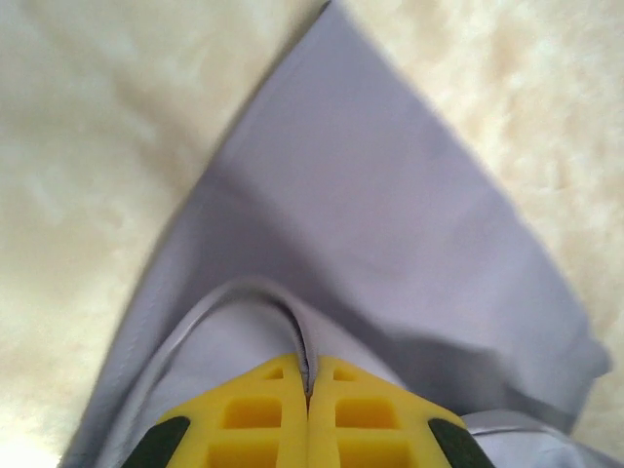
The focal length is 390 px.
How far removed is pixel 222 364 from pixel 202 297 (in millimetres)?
32

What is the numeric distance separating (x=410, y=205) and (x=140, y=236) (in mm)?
159

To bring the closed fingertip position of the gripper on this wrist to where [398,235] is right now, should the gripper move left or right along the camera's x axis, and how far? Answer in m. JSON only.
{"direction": "right", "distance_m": 0.056}

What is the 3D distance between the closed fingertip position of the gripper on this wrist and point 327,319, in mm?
117

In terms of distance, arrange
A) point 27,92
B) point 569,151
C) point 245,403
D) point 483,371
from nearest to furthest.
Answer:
point 245,403, point 27,92, point 483,371, point 569,151

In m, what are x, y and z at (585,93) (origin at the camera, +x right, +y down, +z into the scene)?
(0.264, -0.136, 0.358)

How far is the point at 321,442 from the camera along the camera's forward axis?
2.31 inches

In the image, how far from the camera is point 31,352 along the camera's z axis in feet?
0.464

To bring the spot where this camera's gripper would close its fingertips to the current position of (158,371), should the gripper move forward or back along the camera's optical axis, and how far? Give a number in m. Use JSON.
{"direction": "forward", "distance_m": 0.069}

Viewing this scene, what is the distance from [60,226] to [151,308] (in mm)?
48

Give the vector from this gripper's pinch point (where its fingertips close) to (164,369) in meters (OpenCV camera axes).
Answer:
(-0.062, 0.023, 0.072)

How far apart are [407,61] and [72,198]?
7.88 inches

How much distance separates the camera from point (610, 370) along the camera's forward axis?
1.333 ft

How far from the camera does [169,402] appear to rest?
0.548 ft

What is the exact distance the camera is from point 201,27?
0.170 metres

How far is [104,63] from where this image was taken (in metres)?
0.151

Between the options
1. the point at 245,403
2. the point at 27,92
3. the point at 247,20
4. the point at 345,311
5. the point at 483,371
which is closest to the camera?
the point at 245,403

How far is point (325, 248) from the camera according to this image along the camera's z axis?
0.208 m

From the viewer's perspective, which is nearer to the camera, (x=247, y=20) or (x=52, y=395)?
(x=52, y=395)

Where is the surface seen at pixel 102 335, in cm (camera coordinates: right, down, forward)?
(-8.2, 4.0, 15.4)

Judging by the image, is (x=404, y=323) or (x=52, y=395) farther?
(x=404, y=323)

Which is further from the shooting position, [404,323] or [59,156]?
[404,323]

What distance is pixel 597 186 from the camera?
376 millimetres

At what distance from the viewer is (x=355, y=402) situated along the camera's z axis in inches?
2.80

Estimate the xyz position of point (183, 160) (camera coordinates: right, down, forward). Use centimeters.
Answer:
(-5.3, -3.4, 16.8)

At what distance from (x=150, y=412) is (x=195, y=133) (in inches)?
4.84

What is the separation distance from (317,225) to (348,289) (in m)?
0.042
